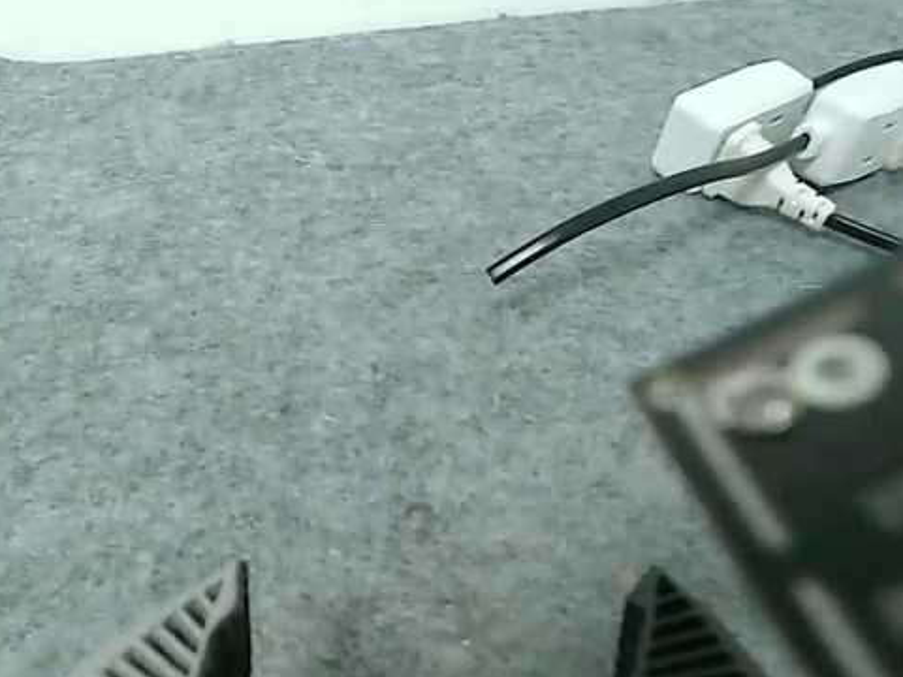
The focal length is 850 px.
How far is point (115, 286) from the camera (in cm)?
27.8
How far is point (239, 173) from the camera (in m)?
0.320
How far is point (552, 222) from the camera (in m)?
0.291
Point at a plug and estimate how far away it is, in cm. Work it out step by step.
Position in the image: (864, 121)
Opposite edges: (857, 73), (875, 171)
Apparent size = √((875 - 857)² + (171 - 73)²) = 100 px
Real size ≈ 3.3 cm
Distance from the camera = focal length · real size / apparent size = 850 · 3.3 / 100 = 28.1 cm
